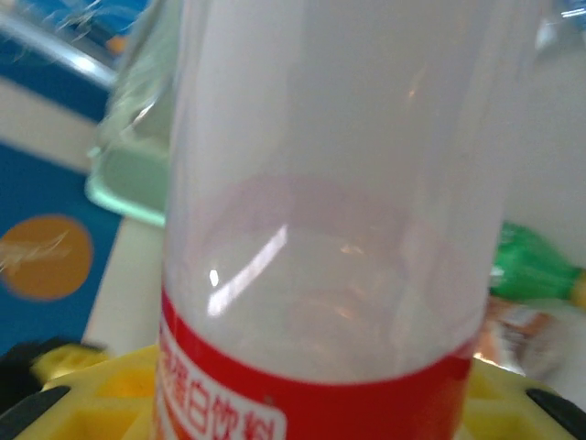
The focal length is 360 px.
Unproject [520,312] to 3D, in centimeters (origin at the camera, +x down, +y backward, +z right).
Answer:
(6.6, -25.4, 16.3)

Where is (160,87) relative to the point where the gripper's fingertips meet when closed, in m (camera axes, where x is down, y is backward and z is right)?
(-0.140, -0.195, -0.107)

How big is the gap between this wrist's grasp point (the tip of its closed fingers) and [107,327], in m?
0.786

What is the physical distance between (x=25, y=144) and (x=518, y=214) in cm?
82.7

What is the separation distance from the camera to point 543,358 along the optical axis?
0.818 ft

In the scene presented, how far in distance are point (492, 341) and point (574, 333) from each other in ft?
0.243

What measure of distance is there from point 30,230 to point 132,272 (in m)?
0.210

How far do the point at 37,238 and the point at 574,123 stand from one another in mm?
838

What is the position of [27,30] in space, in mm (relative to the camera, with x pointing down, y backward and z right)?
(-364, -687, -507)

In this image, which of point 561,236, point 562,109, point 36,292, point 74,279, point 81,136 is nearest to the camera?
point 561,236

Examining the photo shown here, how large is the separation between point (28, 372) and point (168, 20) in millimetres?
446

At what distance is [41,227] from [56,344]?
53.1 centimetres

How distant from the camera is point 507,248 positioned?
0.894 feet

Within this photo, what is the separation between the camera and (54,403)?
5.8 cm

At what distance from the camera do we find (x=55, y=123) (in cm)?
73.6

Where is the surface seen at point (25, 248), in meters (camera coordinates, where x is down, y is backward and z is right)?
(0.054, -0.671, -0.501)

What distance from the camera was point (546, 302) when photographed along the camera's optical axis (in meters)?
0.276

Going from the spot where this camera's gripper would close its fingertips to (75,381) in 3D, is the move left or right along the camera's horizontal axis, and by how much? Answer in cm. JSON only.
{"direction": "left", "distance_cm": 4.1}

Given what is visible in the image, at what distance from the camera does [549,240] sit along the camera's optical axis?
0.991 feet

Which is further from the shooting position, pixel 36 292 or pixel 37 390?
pixel 36 292

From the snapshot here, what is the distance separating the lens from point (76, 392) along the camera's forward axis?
0.061 meters

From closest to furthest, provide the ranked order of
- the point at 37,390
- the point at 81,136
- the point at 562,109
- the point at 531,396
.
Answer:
the point at 531,396
the point at 37,390
the point at 562,109
the point at 81,136

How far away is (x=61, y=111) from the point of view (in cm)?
74.7

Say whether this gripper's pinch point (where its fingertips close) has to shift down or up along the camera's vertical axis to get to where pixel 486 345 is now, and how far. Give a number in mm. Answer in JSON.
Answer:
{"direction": "down", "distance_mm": 56}

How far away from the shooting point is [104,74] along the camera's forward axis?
0.788m

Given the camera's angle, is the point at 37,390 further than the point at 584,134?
No

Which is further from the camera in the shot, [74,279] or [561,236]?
[74,279]
